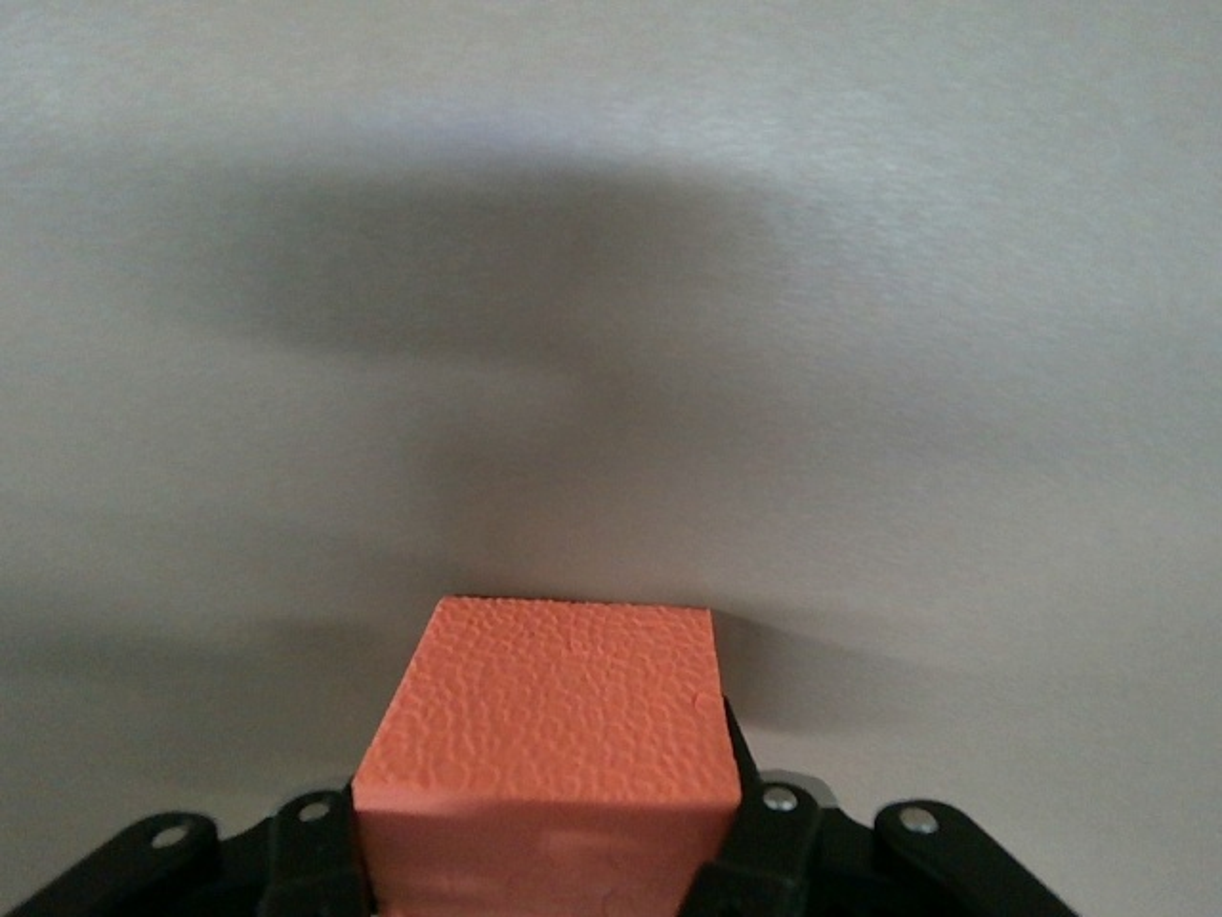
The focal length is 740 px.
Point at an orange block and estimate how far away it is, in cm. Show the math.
Location: (548, 774)
Edges: (365, 757), (732, 757)
Span in the image = 732 − 365 = 367 px
Real span ≈ 5.8 cm
Depth = focal length × real span ÷ span in the image = 740 × 5.8 ÷ 367 = 11.7 cm
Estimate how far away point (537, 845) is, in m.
0.114
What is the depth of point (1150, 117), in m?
0.122
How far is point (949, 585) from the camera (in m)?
0.149
